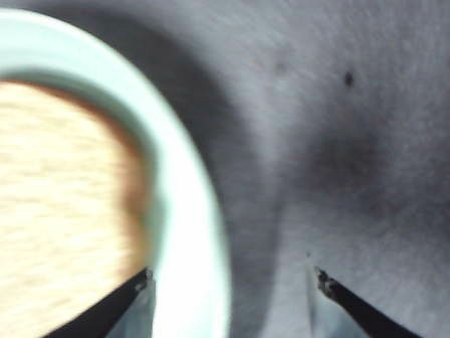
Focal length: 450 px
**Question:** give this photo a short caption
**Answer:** gripper over the edge of a pale green dish

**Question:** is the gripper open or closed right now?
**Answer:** it's open, with a wide gap between the two fingers.

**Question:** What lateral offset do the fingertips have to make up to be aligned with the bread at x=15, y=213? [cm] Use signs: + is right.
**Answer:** -8.6

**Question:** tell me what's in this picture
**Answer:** a blurry close-up of a pale green rounded dish holding something tan and bread-like with a browned edge, on a dark grey surface, with two gripper fingertips at the bottom.

